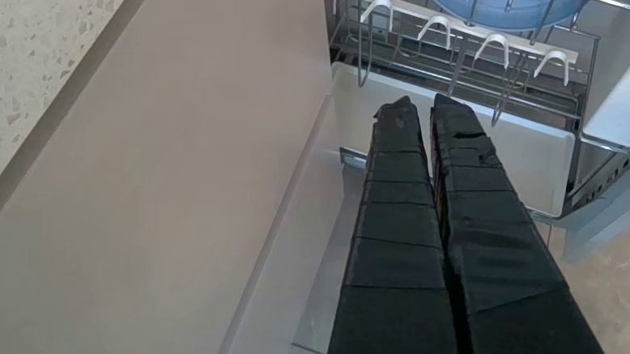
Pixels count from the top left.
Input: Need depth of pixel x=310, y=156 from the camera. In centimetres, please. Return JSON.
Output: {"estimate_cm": 58.5}
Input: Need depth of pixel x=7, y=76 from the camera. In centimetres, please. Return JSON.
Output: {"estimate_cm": 15.0}
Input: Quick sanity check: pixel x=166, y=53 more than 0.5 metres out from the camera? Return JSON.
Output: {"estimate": false}
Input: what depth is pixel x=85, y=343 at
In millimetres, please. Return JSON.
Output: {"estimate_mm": 247}
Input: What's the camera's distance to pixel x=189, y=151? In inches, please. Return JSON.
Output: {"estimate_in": 11.3}
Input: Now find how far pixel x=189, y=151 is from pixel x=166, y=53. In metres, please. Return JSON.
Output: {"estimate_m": 0.066}
